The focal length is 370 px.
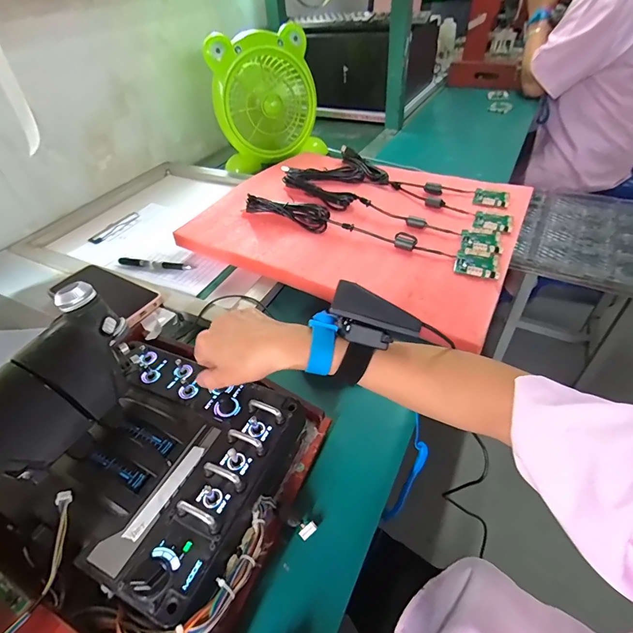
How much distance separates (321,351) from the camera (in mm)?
305

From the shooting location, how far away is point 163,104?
35.48 inches

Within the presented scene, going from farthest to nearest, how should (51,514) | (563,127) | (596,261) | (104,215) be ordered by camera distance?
(563,127) > (596,261) > (104,215) > (51,514)

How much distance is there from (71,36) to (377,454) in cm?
88.2

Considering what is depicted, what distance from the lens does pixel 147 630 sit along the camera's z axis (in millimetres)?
235

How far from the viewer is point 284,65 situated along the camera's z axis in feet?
2.83

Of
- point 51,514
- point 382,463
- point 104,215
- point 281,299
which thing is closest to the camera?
point 51,514

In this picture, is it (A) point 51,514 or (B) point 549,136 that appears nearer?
(A) point 51,514

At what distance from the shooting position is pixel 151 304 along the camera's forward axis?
0.52 metres

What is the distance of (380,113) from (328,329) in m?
0.97

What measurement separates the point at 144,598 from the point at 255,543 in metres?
0.08

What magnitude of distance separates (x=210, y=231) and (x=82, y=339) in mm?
329

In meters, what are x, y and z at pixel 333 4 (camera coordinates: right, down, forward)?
(0.063, -1.153, 1.375)

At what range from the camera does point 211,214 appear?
2.151 feet

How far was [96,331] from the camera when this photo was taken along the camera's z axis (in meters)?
0.33

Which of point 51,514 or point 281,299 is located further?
point 281,299

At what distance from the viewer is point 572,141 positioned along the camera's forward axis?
1209 millimetres

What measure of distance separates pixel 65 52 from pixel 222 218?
44.1 centimetres

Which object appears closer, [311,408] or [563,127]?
[311,408]

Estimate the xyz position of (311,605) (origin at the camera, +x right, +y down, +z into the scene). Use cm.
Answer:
(-0.4, 22.9, 29.5)

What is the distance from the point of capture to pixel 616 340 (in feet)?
3.93

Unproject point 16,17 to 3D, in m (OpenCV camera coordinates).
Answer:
(-0.484, -0.483, 0.601)

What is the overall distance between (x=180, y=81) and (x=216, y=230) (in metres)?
0.58
